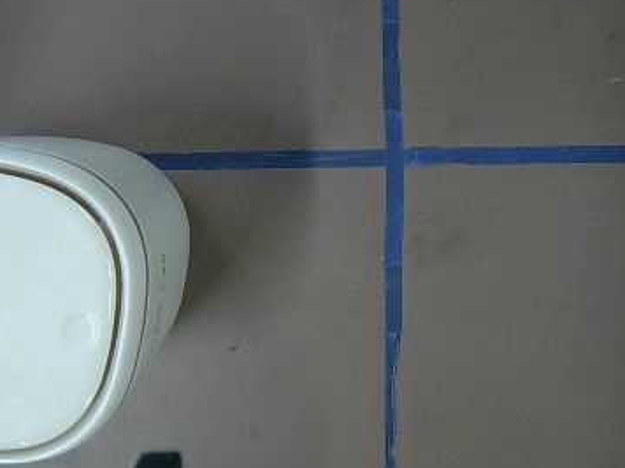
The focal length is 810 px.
Input: Which one is more distant from the lens: the spot at pixel (622,232) or the spot at pixel (53,153)? Return JSON.
Output: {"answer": "spot at pixel (622,232)"}
Input: Looking at this photo, what's the depth of the spot at pixel (311,183) (centimeters)? Return JSON.
Output: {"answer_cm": 46.0}
Input: Judging from the image, how far is the spot at pixel (53,153) from the spot at pixel (508,148) (centimeters)? Return JSON.
Output: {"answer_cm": 24.2}
Input: If you measured straight from the spot at pixel (132,123) to the spot at pixel (311,183) with a ruler, what would you get (centimeters)? Return JSON.
Output: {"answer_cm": 10.6}
Input: What's the camera depth reading for the spot at pixel (132,123) (centimeters)? Return JSON.
Output: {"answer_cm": 46.0}
Input: How far is the spot at pixel (531,181) from me, looking through this camera (centimeters)? Return JSON.
Output: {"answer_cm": 45.2}
Input: Compute the depth of the spot at pixel (111,27) in camera coordinates. Measure in centimeters. Return JSON.
Output: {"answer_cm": 45.1}
